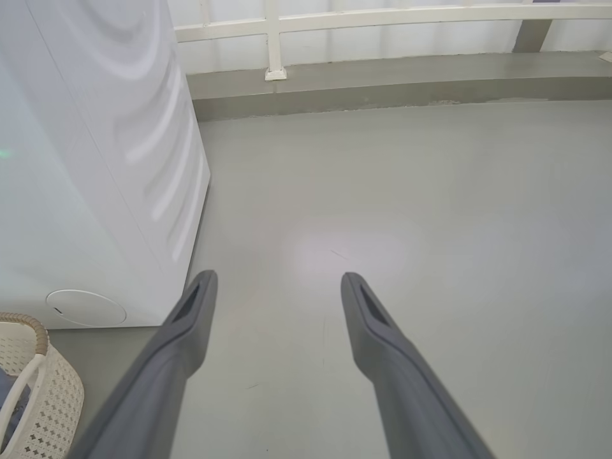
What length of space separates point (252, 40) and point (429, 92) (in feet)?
1.809

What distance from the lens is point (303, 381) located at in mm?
415

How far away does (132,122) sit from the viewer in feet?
1.126

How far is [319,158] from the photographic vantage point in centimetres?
77.9

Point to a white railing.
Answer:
(371, 15)

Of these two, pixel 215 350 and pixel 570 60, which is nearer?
pixel 215 350

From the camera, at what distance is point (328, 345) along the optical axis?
0.450 meters

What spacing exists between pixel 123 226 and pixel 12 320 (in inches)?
7.44

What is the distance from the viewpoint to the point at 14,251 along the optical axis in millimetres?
306

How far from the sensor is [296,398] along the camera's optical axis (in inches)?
15.74

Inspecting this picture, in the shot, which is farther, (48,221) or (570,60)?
(570,60)

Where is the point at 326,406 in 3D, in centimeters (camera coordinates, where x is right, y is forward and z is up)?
(2.5, 39.5, -22.0)

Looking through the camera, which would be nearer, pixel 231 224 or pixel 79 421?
pixel 79 421

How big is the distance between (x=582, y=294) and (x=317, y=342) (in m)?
0.405

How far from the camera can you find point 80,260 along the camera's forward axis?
326 millimetres

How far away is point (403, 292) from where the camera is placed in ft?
1.675

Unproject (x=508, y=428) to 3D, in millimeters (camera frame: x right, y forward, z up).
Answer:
(233, 381, -231)

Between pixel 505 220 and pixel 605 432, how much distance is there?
1.147 feet
